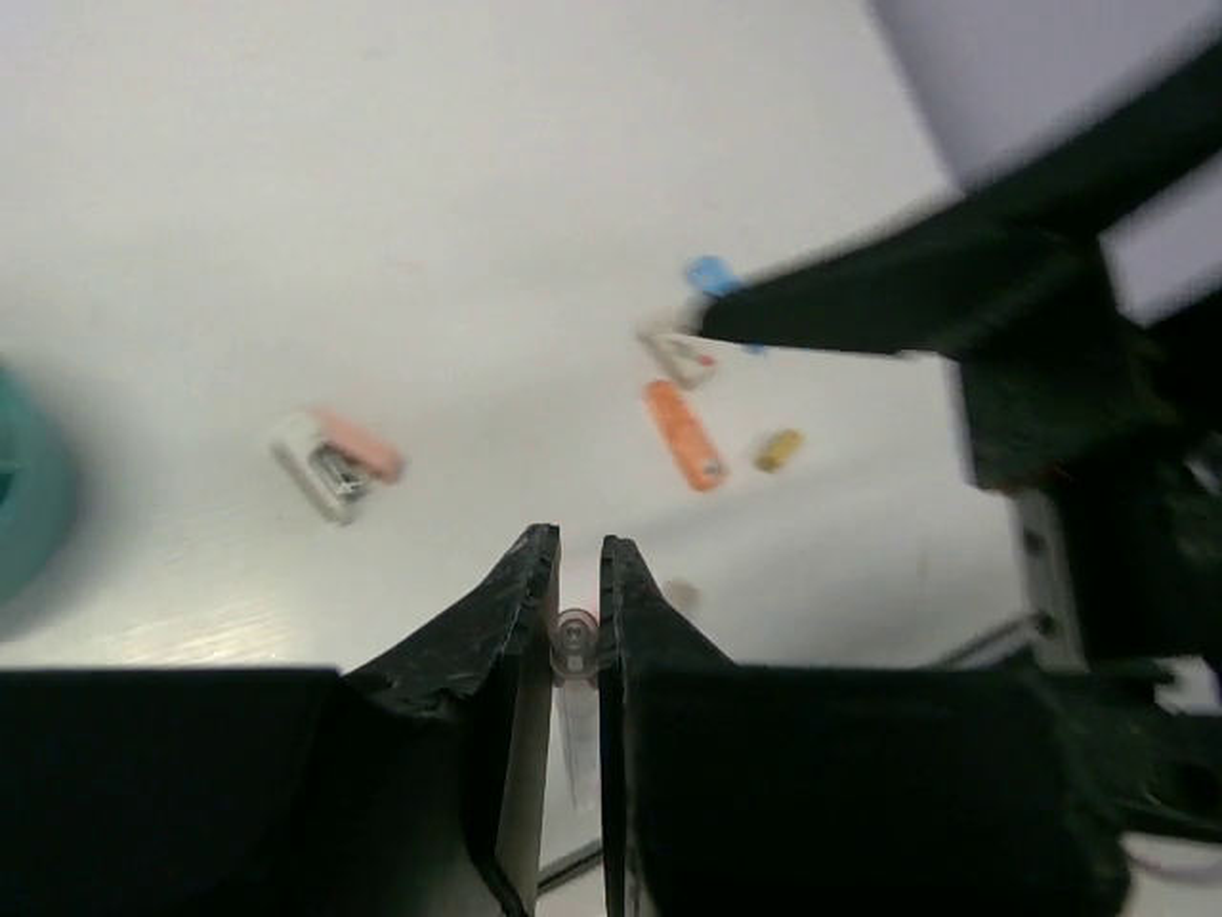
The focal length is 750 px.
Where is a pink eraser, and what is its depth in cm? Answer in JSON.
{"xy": [350, 440], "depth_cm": 44.8}
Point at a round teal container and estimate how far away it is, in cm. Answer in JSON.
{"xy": [35, 467], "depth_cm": 32.5}
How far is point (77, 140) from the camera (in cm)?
44.8
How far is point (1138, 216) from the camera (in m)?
0.147
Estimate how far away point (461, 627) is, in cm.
9.4
